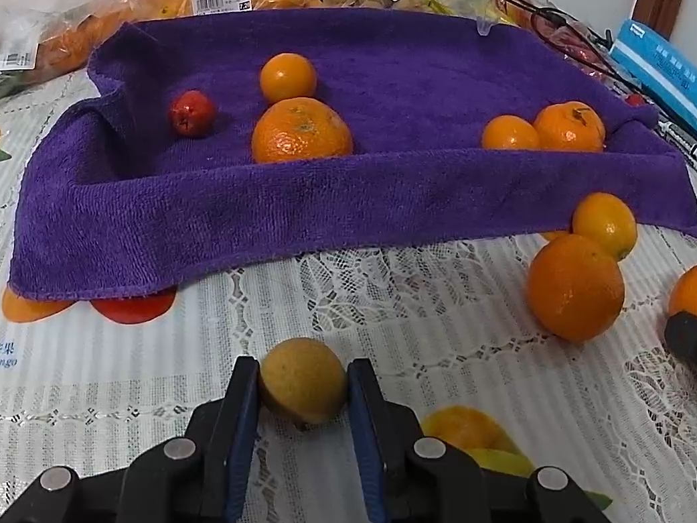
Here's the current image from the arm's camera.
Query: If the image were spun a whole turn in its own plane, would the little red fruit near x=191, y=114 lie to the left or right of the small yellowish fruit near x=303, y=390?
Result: Left
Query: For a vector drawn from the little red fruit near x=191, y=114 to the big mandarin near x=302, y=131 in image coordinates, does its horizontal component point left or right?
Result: Right
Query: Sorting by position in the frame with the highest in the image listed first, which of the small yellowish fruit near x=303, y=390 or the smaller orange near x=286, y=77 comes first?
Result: The smaller orange
